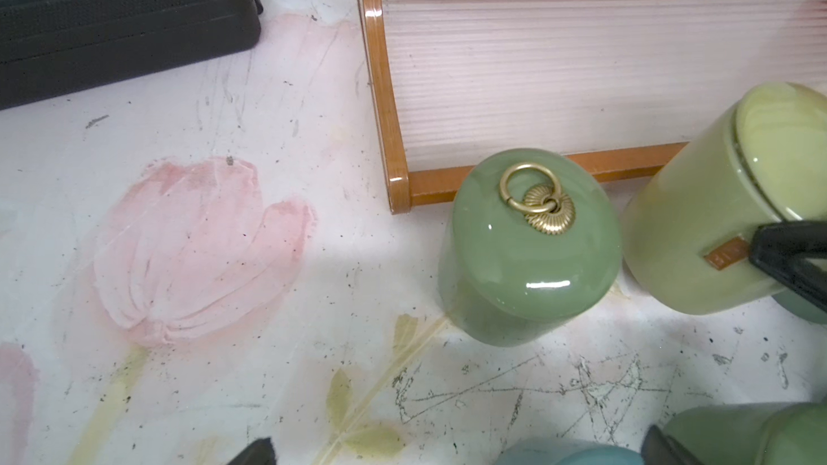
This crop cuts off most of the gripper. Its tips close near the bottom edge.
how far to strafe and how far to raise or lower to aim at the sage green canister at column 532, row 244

right by 27 millimeters and up by 23 millimeters

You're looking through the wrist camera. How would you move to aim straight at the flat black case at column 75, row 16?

left by 205 millimeters and up by 99 millimeters

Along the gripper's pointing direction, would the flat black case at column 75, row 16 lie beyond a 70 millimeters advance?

yes

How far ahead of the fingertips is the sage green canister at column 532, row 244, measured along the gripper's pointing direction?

68 millimeters

